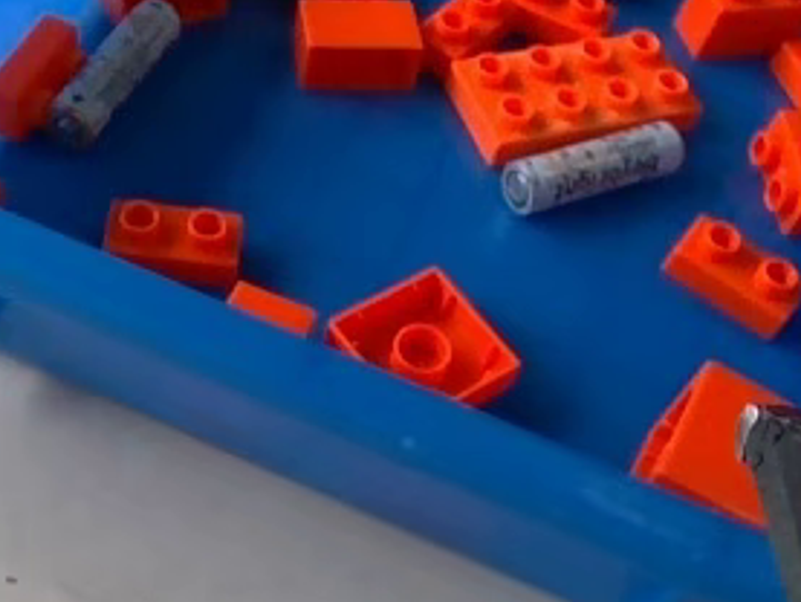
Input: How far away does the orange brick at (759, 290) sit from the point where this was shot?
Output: about 255 millimeters
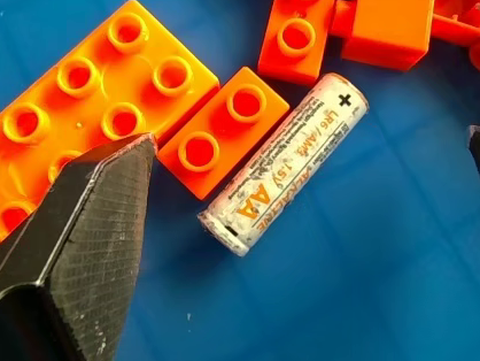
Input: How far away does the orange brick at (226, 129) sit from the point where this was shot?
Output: about 112 millimeters
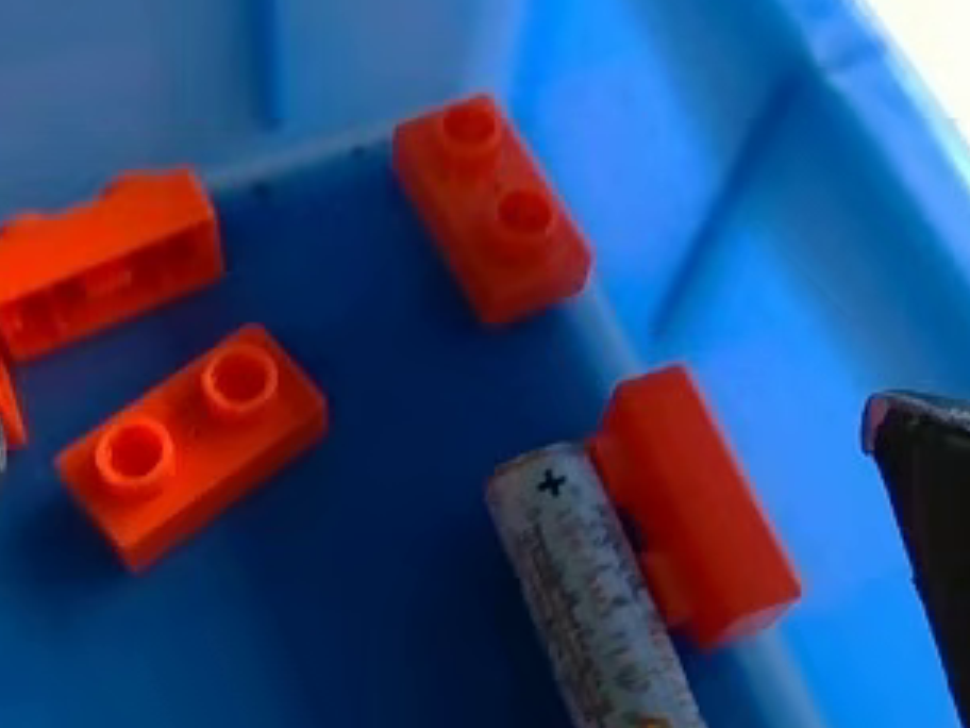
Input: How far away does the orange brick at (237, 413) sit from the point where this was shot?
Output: about 150 millimeters
